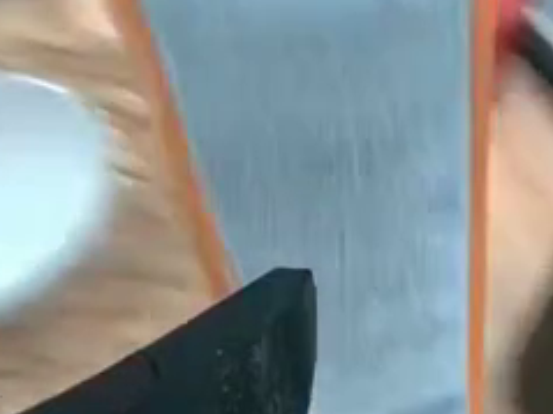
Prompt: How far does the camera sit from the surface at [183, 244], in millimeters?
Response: It's about 499 mm away.

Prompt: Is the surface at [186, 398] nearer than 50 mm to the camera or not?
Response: No

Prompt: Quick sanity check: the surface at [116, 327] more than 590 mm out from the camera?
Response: No

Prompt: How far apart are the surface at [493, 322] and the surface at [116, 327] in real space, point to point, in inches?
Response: Around 8.8 in.

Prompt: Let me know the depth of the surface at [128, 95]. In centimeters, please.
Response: 56.8 cm from the camera.

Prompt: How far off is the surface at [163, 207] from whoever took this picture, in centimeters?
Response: It's 51.5 cm away.

